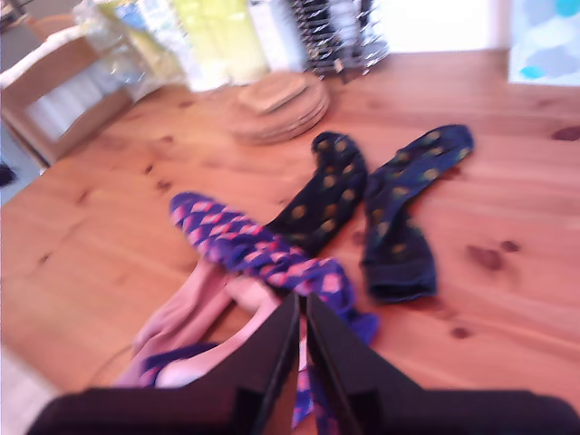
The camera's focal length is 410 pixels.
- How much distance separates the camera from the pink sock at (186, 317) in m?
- approx. 0.427 meters
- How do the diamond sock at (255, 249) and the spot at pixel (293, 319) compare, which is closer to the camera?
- the spot at pixel (293, 319)
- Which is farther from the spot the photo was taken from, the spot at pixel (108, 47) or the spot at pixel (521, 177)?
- the spot at pixel (108, 47)
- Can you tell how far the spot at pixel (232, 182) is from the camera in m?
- approx. 0.617 meters
